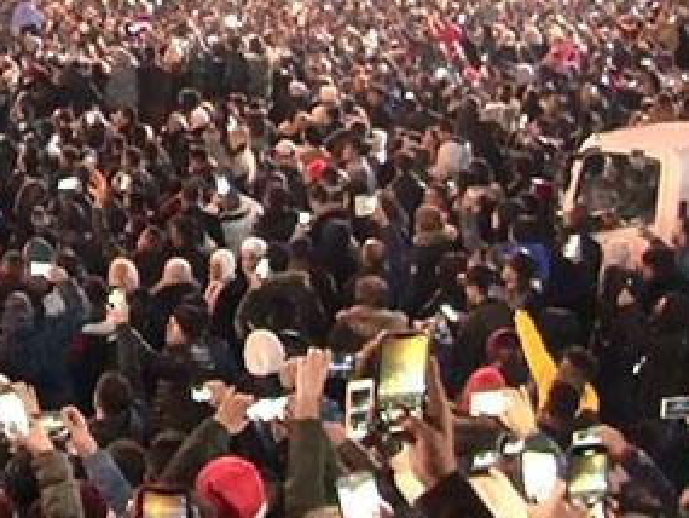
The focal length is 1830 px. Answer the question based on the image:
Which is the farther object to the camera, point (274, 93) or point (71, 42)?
point (71, 42)

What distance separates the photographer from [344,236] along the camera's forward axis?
39.2 feet

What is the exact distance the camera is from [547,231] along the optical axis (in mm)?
12692

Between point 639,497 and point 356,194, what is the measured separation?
293 inches

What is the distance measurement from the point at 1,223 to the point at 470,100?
5.51 m

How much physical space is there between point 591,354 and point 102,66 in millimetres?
14112

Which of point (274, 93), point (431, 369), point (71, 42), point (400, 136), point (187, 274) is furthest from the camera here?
point (71, 42)

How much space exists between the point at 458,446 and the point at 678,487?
185 centimetres

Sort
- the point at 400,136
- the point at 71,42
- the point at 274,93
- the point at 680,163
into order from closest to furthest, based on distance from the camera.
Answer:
the point at 680,163
the point at 400,136
the point at 274,93
the point at 71,42

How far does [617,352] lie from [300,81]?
12261mm

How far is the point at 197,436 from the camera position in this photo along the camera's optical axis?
21.1ft

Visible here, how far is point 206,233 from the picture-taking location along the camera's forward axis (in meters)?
12.7

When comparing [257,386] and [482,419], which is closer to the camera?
[482,419]

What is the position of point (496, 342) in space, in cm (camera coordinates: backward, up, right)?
(-899, -40, 72)

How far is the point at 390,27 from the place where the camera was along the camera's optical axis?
89.3 ft

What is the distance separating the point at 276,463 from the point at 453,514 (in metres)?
2.35

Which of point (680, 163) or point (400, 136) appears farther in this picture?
point (400, 136)

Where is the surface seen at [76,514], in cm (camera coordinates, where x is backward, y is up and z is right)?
(-532, -75, -78)

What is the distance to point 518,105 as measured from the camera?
19.3m

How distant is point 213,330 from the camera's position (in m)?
10.5

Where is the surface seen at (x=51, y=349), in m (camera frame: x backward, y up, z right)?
(-9.79, -0.49, -1.57)

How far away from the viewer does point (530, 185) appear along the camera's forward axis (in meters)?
14.5

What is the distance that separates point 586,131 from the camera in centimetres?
1867
